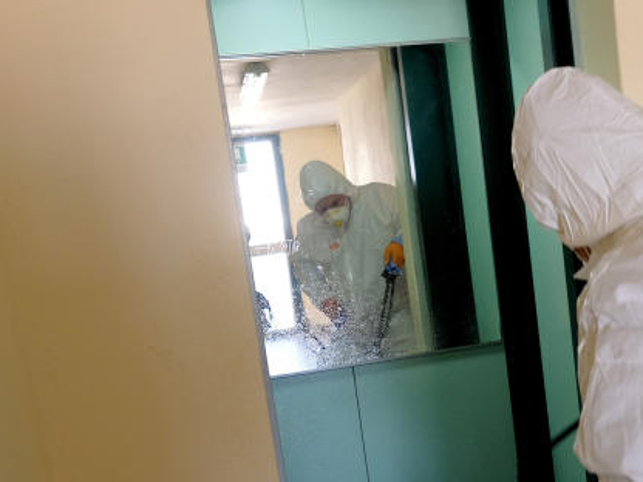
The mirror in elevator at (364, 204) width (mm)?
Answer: 880 mm, roughly.
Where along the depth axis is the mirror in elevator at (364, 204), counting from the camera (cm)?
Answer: The mirror in elevator at (364, 204) sits about 312.0 cm away.
